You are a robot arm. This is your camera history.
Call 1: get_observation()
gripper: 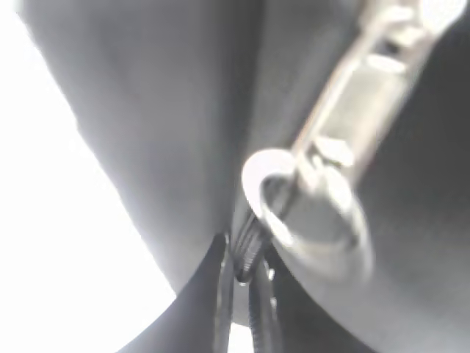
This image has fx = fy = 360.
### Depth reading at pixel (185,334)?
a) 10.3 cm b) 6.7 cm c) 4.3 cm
b

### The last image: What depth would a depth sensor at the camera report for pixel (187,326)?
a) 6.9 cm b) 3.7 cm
a

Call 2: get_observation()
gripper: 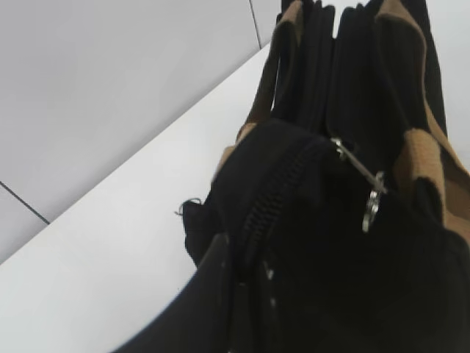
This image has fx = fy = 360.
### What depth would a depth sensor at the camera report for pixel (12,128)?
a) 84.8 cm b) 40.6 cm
b

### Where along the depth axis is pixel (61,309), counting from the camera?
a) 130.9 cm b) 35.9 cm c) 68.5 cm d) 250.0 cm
b

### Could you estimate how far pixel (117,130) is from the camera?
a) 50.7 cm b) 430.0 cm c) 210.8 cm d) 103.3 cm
a

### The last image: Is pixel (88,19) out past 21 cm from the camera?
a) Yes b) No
a

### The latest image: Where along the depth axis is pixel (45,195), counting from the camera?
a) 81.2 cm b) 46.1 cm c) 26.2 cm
b

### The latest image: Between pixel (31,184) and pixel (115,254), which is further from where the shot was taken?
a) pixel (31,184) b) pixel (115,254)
a

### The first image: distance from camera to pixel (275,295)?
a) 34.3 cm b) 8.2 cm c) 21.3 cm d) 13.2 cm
b

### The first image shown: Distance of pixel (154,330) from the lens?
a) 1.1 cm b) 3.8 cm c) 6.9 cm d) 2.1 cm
c

